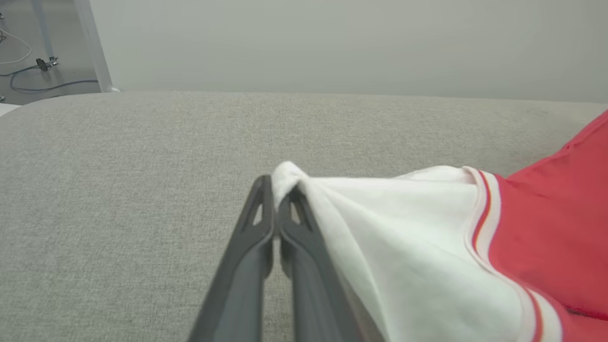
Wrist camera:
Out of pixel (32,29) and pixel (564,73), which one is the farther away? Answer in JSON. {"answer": "pixel (32,29)"}
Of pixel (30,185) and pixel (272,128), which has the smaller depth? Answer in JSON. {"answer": "pixel (30,185)"}
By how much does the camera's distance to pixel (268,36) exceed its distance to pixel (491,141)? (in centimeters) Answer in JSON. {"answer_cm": 22.7}
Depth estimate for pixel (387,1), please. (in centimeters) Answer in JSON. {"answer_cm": 56.1}
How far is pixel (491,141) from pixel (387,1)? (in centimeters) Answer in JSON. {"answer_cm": 34.4}
